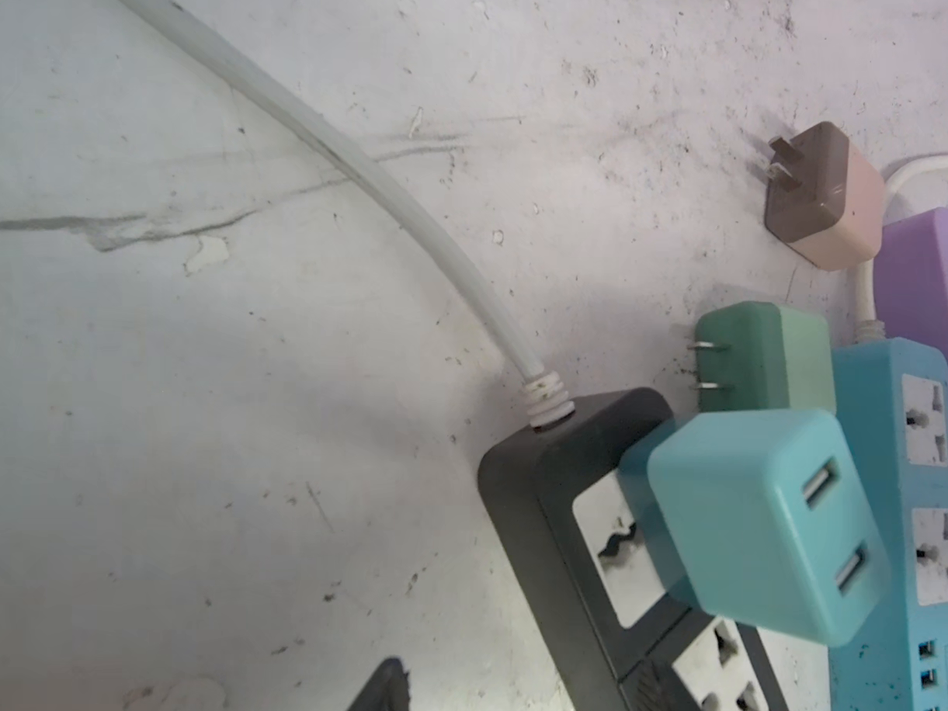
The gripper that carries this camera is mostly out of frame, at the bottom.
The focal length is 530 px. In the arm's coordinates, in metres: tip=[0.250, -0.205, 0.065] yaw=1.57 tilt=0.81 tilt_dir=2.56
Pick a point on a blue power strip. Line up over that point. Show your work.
Blue power strip: at (904, 695)
Going straight down, the gripper lands at: (432, 635)
Error right in the image ≈ 0.170 m
Error up in the image ≈ -0.035 m
Image right, in the arm's axes = (cos(yaw), sin(yaw)) = (cos(1.57), sin(1.57)) = (0.001, 1.000)
Image up, in the arm's axes = (-sin(yaw), cos(yaw)) = (-1.000, 0.001)
Move = error right × image right + error up × image up = 0.170 × (0.001, 1.000) + (-0.035) × (-1.000, 0.001) = (0.035, 0.170) m
Goal = tip + move = (0.250, -0.205) + (0.035, 0.170) = (0.285, -0.035) m
Distance to move = √(0.035² + 0.170²) = 0.174 m
Lined up before the move (within 0.02 m)? 0.174 ≥ 0.02, so no
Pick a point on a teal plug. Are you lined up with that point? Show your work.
Teal plug: at (754, 479)
Going straight down, the gripper lands at: (432, 635)
Error right in the image ≈ 0.034 m
Error up in the image ≈ 0.035 m
Image right, in the arm's axes = (cos(yaw), sin(yaw)) = (cos(1.57), sin(1.57)) = (0.001, 1.000)
Image up, in the arm's axes = (-sin(yaw), cos(yaw)) = (-1.000, 0.001)
Move = error right × image right + error up × image up = 0.034 × (0.001, 1.000) + 0.035 × (-1.000, 0.001) = (-0.035, 0.034) m
Goal = tip + move = (0.250, -0.205) + (-0.035, 0.034) = (0.215, -0.171) m
Distance to move = √((-0.035)² + 0.034²) = 0.049 m
Lined up (within 0.02 m)? 0.049 ≥ 0.02, so no
